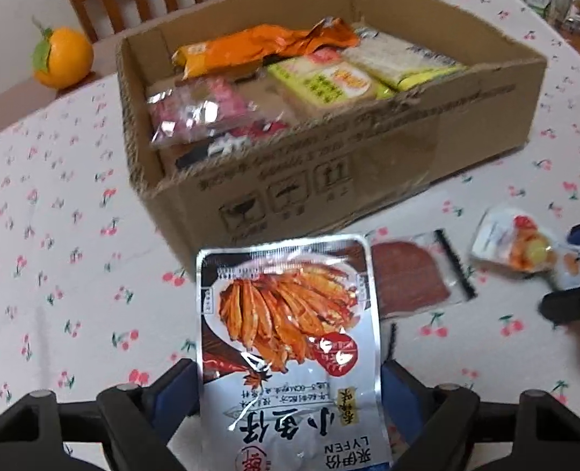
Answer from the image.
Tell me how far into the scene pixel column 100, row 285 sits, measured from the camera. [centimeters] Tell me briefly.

Somewhere near 22.5 cm.

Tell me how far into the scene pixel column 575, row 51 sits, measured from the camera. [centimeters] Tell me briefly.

Somewhere near 37.3 cm.

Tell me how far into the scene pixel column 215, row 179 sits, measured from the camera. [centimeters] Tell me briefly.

Somewhere near 16.5 cm.

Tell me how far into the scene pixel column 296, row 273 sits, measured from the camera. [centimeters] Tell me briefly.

Somewhere near 16.5 cm.

